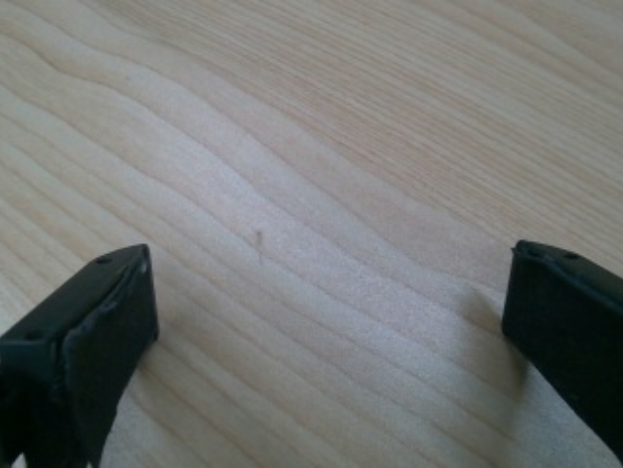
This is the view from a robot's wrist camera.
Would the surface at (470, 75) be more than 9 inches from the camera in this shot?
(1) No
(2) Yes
1
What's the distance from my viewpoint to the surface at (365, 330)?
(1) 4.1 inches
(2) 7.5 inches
1
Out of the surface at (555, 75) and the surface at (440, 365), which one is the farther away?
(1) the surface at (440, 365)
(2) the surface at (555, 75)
2
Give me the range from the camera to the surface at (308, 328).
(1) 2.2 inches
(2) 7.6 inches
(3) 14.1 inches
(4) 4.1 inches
4
